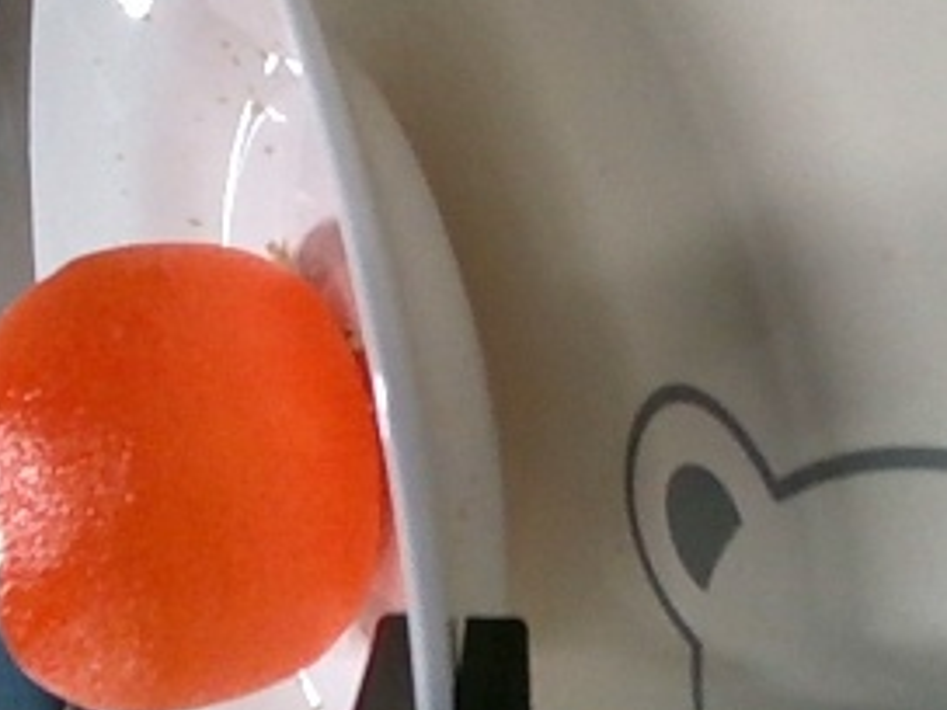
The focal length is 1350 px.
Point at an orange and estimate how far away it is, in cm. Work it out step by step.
Location: (168, 412)
Edge pixels: (136, 249), (219, 701)
Apparent size = √((219 − 136)² + (701 − 249)²) = 460 px
Real size ≈ 6.6 cm
Depth = focal length × real size ÷ apparent size = 1350 × 6.6 ÷ 460 = 19.4 cm
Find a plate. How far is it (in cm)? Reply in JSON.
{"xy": [200, 116], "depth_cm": 24.8}
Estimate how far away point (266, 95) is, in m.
0.230
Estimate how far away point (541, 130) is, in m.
0.187
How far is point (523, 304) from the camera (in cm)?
19.9
